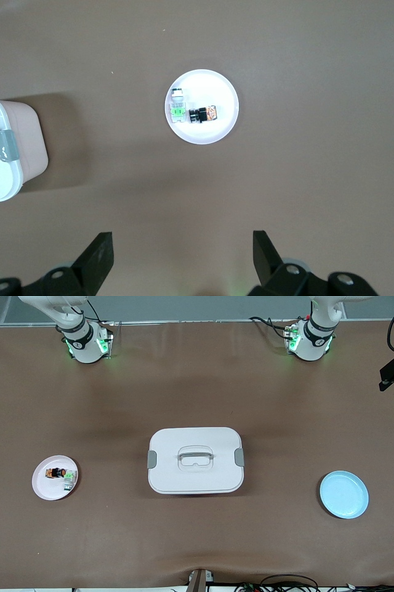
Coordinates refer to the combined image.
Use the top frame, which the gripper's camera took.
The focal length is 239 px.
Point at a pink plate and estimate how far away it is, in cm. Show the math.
Position in the image: (209, 85)
Opposite edges: (164, 107), (239, 107)
Span in the image = 239 - 164 = 75 px
Actual span: about 18.7 cm
Depth = focal length * actual span / span in the image = 239 * 18.7 / 75 = 59.6 cm
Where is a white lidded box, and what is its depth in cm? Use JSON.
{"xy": [15, 154], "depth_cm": 49.5}
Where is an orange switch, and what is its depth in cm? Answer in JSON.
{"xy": [203, 115], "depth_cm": 59.3}
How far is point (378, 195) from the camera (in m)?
0.634
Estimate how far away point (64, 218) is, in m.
0.681
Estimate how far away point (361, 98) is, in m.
0.591
